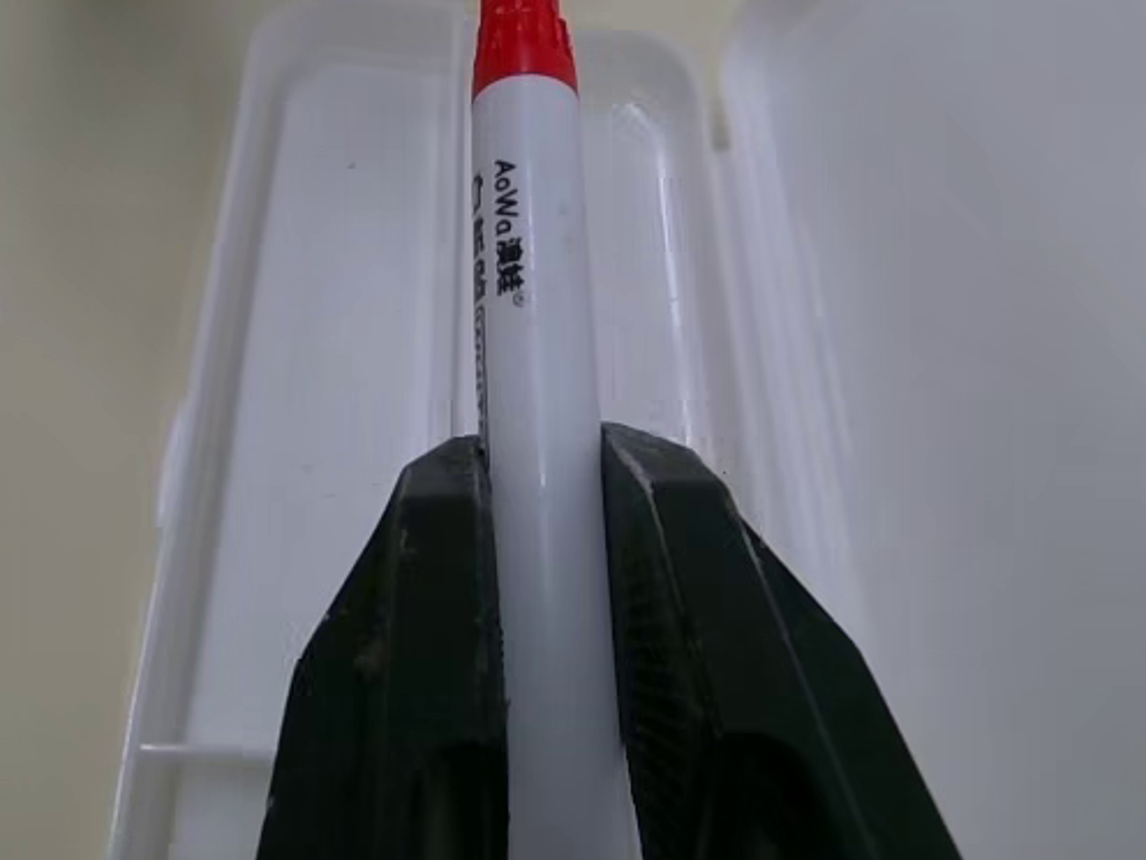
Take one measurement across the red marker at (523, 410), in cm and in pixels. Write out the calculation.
Physical size ≈ 1.2 cm
Edges: (481, 413), (596, 405)
Size in pixels = √((596 - 481)² + (413 - 405)²) = 115 px
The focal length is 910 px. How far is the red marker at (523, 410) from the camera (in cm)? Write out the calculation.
Depth = focal length · physical size / size in pixels = 910 · 1.2 / 115 = 9.5 cm
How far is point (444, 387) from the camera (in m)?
0.155
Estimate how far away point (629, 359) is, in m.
0.167
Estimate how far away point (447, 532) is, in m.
0.074
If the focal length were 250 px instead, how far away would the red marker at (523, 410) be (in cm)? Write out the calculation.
Depth = focal length · physical size / size in pixels = 250 · 1.2 / 115 = 2.6 cm
